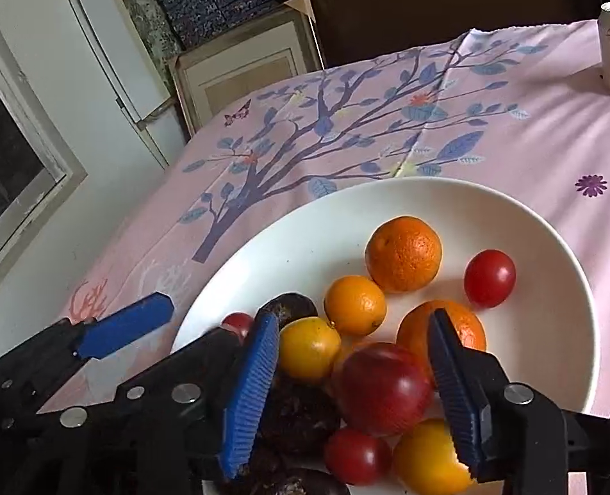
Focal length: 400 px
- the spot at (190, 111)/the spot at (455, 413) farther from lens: The spot at (190, 111)
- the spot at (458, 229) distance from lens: 25 centimetres
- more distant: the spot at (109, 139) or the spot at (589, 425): The spot at (109, 139)
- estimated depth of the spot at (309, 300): 25 centimetres
